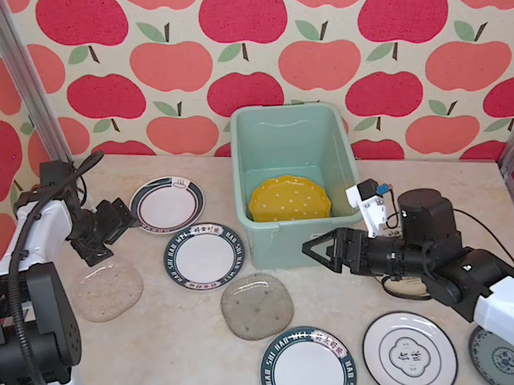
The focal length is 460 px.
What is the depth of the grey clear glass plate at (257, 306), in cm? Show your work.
Endpoints: (221, 306), (293, 306)
Real span ≈ 14.9 cm
Apparent span = 293 - 221 = 72 px
Distance from the camera = focal length · real span / apparent span = 460 · 14.9 / 72 = 95.2 cm
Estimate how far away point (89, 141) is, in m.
1.232
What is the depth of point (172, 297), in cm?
98.4
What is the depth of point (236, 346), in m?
0.916
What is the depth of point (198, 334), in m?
0.933
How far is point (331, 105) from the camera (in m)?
1.112
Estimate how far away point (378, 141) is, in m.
1.236
